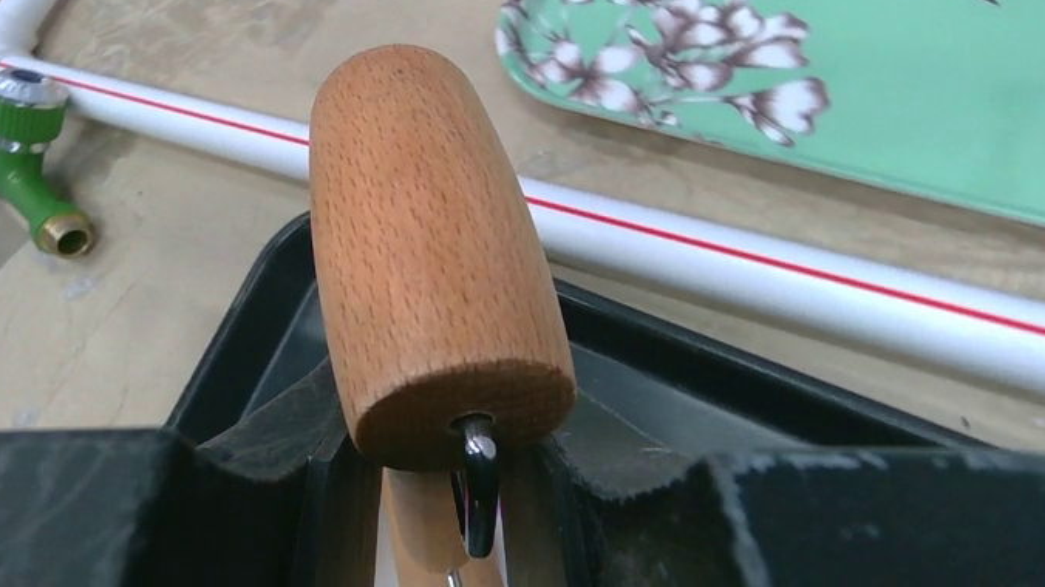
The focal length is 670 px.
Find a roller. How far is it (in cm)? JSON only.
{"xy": [445, 332], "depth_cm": 7.0}
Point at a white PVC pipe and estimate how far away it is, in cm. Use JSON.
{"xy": [1014, 340], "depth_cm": 18.1}
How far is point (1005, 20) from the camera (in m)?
0.236
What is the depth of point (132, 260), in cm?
34.0
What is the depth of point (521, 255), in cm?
8.0
